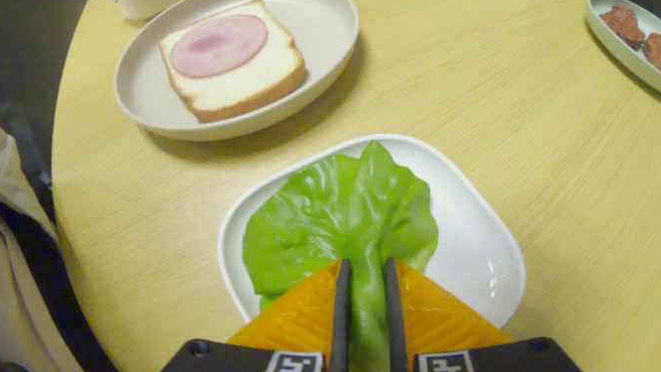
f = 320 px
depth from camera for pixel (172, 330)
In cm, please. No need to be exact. Roughly 16 cm
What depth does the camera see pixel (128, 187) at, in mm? Roughly 207 mm
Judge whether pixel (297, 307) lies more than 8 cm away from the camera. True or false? True
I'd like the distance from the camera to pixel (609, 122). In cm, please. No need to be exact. Roughly 20 cm
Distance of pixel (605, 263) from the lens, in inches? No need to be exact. Roughly 6 in
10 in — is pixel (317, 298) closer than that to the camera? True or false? True
